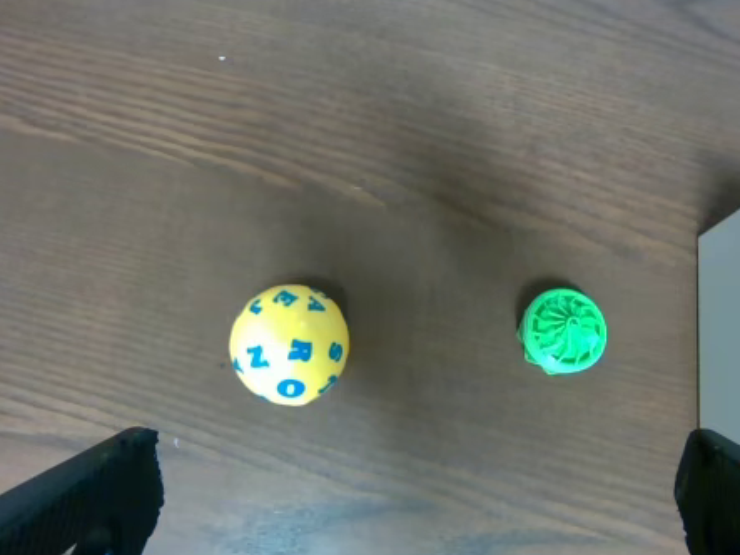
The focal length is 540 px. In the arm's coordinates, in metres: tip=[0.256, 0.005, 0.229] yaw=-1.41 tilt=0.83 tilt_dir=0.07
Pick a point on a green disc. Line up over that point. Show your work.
Green disc: at (562, 330)
Going straight down, the gripper lands at: (371, 470)
Error right in the image ≈ 0.110 m
Error up in the image ≈ 0.079 m
Image right, in the arm's axes = (cos(yaw), sin(yaw)) = (cos(-1.41), sin(-1.41)) = (0.160, -0.987)
Image up, in the arm's axes = (-sin(yaw), cos(yaw)) = (0.987, 0.160)
Move = error right · image right + error up · image up = 0.110 · (0.160, -0.987) + 0.079 · (0.987, 0.160) = (0.096, -0.096) m
New position = tip + move = (0.256, 0.005) + (0.096, -0.096) = (0.352, -0.091) m
Length of the move = √(0.096² + (-0.096)²) = 0.136 m
Lined up before the move (within 0.02 m)? 0.136 ≥ 0.02, so no
